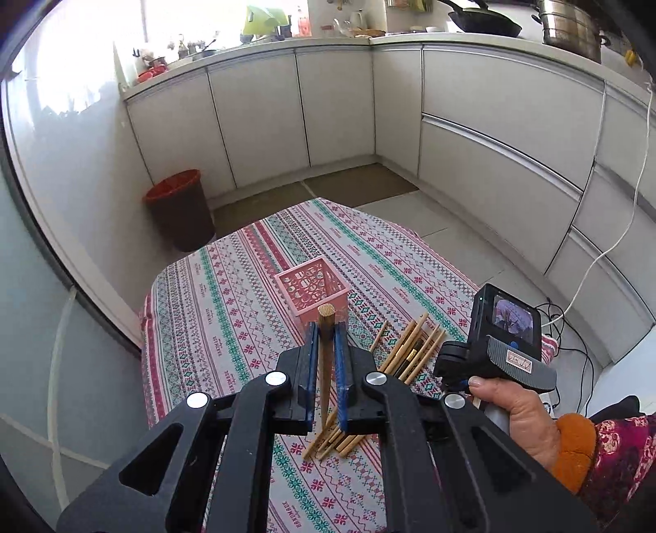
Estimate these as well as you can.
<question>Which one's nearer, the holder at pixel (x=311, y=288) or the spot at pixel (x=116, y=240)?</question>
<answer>The holder at pixel (x=311, y=288)</answer>
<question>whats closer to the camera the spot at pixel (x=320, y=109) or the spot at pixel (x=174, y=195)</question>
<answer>The spot at pixel (x=174, y=195)</answer>
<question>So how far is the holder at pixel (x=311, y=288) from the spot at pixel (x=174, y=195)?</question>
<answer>0.776 m</answer>
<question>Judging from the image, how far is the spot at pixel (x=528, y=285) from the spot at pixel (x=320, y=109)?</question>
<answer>1.212 m</answer>
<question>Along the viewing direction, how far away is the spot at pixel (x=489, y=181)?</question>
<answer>0.729 m</answer>
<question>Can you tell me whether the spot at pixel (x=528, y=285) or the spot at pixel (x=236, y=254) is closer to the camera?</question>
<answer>The spot at pixel (x=236, y=254)</answer>
